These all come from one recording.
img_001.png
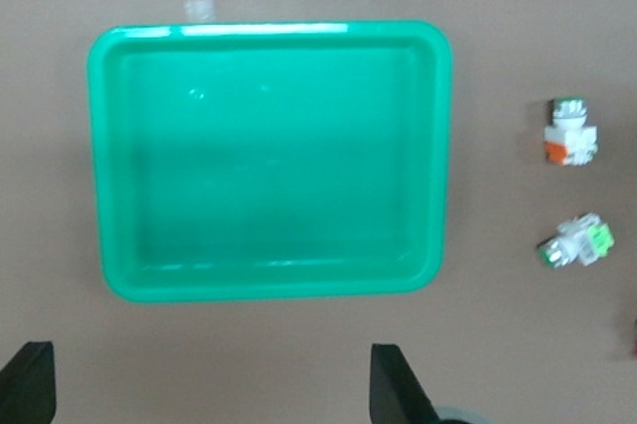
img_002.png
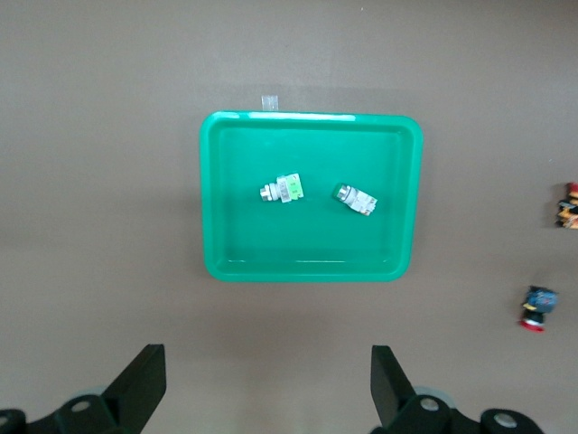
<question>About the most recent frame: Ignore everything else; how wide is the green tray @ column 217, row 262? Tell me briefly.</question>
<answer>About 0.332 m, judging by the image.</answer>
